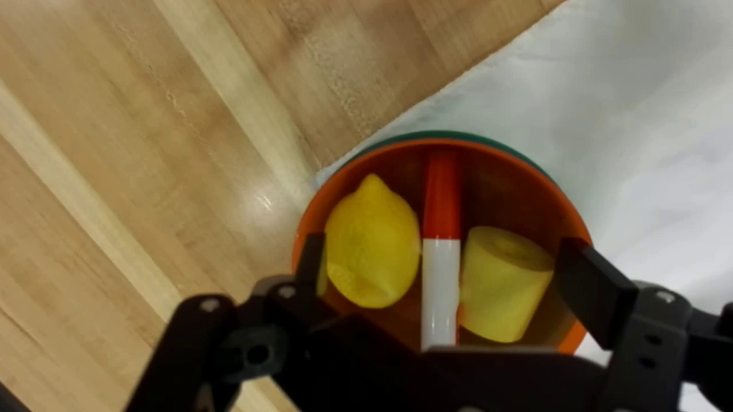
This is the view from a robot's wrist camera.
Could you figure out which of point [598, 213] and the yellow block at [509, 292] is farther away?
point [598, 213]

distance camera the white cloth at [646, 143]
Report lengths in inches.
7.6 inches

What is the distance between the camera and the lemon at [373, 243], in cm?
16.9 centimetres

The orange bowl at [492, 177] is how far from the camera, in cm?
18.4 centimetres

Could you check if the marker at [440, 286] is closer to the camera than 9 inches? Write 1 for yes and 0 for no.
1

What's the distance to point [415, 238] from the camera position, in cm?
17.6 centimetres

